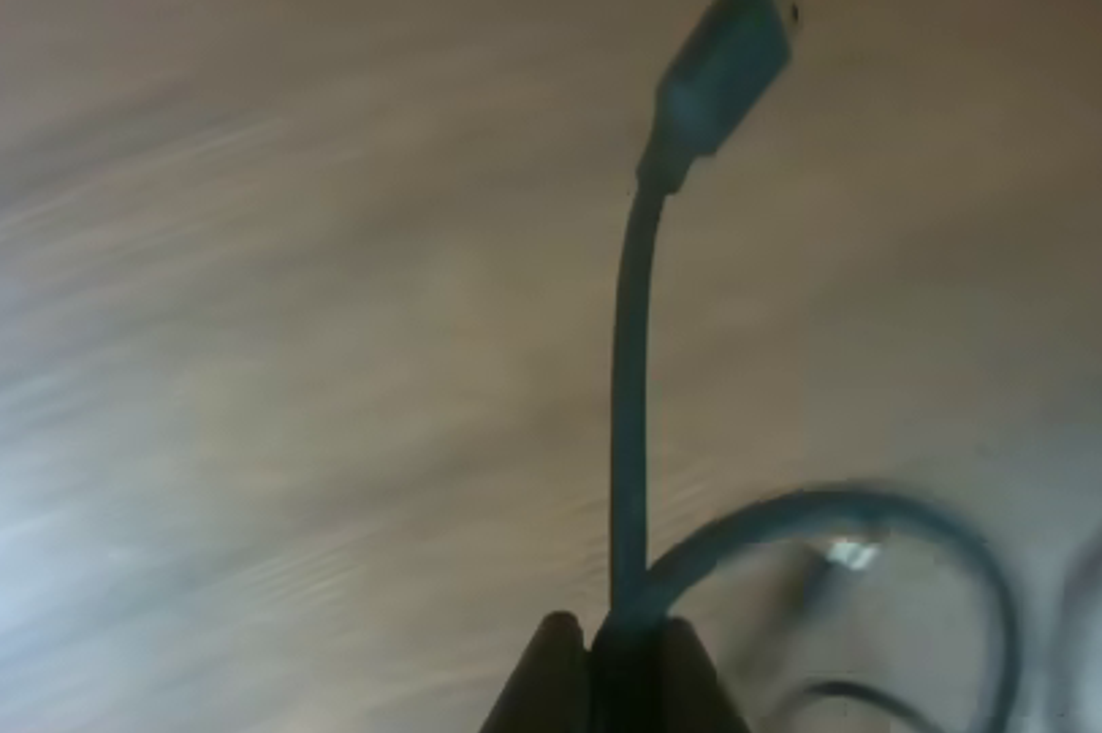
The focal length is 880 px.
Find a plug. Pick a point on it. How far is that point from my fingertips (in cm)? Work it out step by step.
Where the fingertips would meet: at (618, 658), depth ≈ 9.5 cm
Plug: at (734, 52), depth ≈ 22.4 cm
Ahead = object depth − fingertip depth = 22.4 − 9.5 = 12.9 cm
Right of the fingertips ≈ 2.9 cm
Down from the fingertips ≈ -10.6 cm
Straight-line distance = √(ahead² + right² + down²) = √(12.9² + 2.9² + (-10.6)²) = 16.9 cm
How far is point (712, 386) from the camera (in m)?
0.223
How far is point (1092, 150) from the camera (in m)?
0.234
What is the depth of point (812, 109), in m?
0.226
